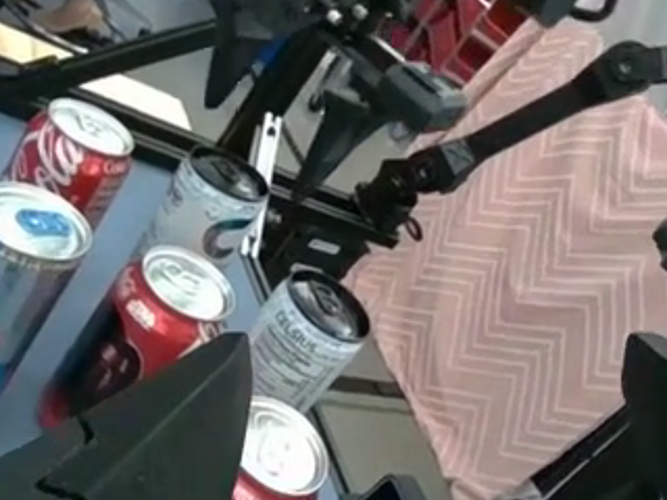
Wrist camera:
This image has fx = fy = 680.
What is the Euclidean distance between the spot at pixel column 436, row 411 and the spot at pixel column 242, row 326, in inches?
About 40 inches.
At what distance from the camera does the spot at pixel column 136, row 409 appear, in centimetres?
About 8 centimetres.
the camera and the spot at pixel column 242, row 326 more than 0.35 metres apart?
Yes.
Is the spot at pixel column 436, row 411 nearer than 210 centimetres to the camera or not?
Yes.
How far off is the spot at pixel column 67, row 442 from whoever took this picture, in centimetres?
About 7 centimetres.
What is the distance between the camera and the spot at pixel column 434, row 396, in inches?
About 58 inches.
